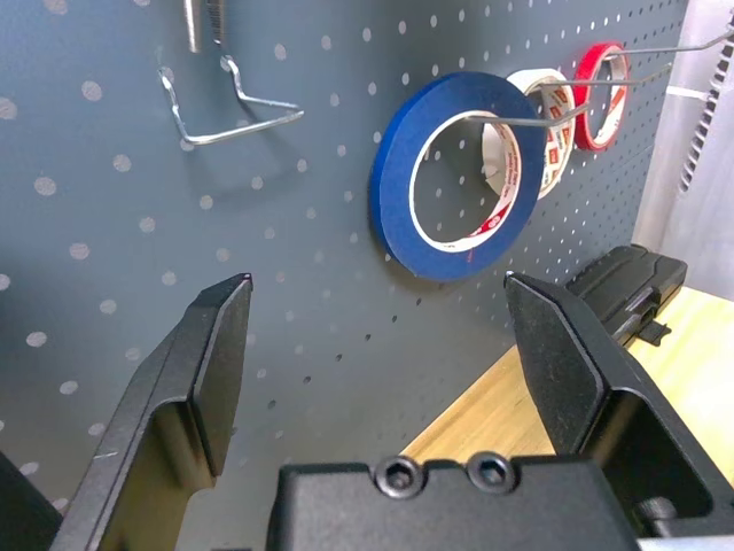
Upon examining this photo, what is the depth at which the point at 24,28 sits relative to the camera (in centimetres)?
13.3

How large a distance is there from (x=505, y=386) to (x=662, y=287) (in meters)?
0.213

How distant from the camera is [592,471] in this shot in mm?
62

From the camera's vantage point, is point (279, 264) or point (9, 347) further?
point (279, 264)

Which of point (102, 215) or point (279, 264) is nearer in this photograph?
point (102, 215)

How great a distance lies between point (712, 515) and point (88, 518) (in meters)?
0.086

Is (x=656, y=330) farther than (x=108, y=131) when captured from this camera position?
Yes

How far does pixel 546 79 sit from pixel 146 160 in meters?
0.267

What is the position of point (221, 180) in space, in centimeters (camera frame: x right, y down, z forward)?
(-6.1, -4.1, 19.2)

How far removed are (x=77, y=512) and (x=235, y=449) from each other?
0.206 m

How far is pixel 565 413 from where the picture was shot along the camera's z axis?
9.6 centimetres

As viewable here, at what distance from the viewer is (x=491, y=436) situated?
401 millimetres

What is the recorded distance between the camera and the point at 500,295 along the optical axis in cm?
42.4

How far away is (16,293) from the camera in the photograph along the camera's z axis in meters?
0.155

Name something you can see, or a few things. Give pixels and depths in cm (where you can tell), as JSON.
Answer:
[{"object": "white tape roll", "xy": [557, 156], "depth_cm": 36.2}, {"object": "red tape roll", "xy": [598, 80]}, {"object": "blue tape roll", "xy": [442, 179]}]

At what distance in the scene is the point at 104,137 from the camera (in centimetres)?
15.6

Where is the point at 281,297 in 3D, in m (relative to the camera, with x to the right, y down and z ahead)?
(-0.045, 0.011, 0.238)

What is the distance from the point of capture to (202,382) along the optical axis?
0.083 m
